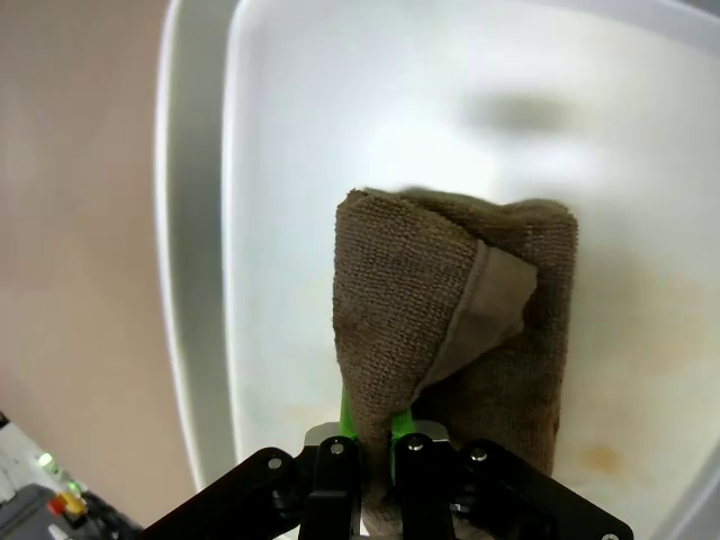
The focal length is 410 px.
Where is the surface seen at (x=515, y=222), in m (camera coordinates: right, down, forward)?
(0.051, -0.018, 0.127)

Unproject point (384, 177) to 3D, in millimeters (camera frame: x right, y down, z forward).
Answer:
(9, -36, 146)

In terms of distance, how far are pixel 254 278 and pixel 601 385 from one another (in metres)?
0.152

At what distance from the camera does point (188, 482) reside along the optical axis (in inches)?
10.01

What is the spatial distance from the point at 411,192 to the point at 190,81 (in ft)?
0.316

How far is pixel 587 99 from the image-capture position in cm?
11.5

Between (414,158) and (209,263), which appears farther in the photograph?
(209,263)

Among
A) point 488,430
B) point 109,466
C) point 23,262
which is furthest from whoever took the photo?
point 109,466

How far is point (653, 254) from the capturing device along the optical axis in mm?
121

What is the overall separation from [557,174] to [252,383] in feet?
0.536

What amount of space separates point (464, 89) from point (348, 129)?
0.146 feet

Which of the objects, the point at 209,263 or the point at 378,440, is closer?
the point at 378,440

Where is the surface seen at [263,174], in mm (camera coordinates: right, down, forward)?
(-39, -41, 160)

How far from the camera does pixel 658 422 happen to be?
135 mm

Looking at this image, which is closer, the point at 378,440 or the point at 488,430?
the point at 378,440

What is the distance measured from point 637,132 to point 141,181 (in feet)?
0.721

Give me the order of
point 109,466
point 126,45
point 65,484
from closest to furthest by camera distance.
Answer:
point 126,45, point 109,466, point 65,484

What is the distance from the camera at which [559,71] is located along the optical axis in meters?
0.115

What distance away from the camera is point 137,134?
179mm

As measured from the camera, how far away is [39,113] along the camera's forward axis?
0.666 ft

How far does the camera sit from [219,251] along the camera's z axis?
17.3 centimetres

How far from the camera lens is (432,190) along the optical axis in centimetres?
14.2

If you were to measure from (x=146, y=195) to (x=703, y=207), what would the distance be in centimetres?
24.6
